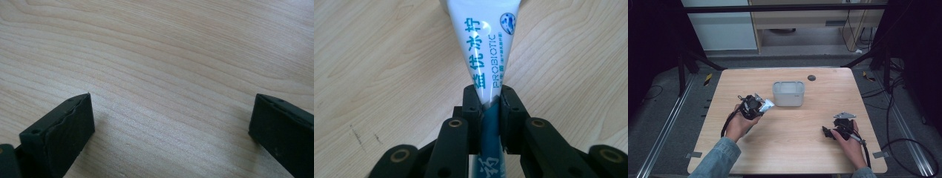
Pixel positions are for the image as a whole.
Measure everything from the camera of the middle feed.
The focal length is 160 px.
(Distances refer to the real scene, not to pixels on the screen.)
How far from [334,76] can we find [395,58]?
9.3 cm

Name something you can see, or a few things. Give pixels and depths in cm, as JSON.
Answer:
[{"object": "white toothpaste tube", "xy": [481, 52], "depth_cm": 8.5}]

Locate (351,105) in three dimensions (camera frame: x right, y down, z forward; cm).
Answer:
(-15.7, 2.1, 21.1)

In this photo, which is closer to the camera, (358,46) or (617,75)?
(617,75)

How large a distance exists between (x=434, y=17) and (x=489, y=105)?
0.181 m

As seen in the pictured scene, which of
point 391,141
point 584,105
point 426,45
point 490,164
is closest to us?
point 490,164

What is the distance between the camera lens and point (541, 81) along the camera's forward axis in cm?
18.4

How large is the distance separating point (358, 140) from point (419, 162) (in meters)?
0.188

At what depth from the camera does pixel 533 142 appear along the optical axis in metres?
0.064

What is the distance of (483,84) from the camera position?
0.087 m

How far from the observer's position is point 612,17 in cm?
18.8

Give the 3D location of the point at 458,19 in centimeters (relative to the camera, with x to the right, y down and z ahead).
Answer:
(-0.7, -3.7, 8.5)

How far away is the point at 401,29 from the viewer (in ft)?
0.738

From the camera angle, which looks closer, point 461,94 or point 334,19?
point 461,94

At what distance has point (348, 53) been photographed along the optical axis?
0.750 ft

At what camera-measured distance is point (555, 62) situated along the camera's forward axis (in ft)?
0.612

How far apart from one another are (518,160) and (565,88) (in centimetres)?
9.4

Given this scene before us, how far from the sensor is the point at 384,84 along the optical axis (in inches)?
8.28
